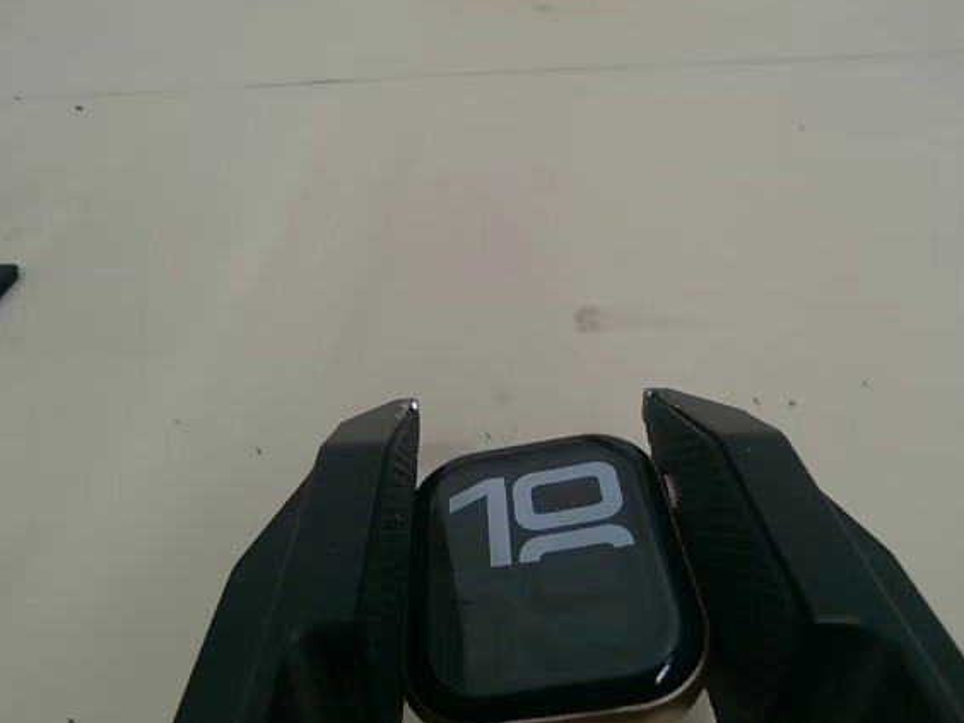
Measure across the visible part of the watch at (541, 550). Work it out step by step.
True size ≈ 3.7 cm
Edge pixels: (526, 445), (567, 722)
Size in pixels = √((567 - 526)² + (722 - 445)²) = 280 px
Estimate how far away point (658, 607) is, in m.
0.07
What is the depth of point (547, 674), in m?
0.07
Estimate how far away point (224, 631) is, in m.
0.06
